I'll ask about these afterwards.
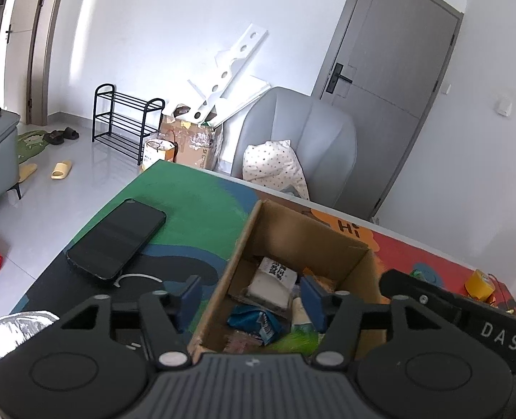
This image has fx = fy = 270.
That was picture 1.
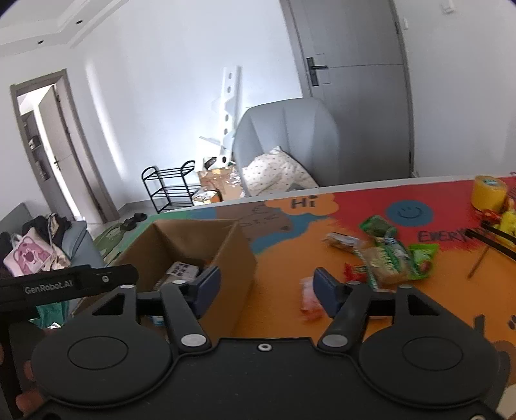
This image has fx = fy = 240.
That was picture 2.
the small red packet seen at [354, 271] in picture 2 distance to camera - 29.2 cm
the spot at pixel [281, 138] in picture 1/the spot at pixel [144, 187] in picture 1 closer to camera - the spot at pixel [144, 187] in picture 1
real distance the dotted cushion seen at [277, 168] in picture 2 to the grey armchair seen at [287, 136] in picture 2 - 18.1 cm
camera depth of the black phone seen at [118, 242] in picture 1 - 31.4 cm
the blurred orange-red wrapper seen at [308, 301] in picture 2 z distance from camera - 27.0 cm
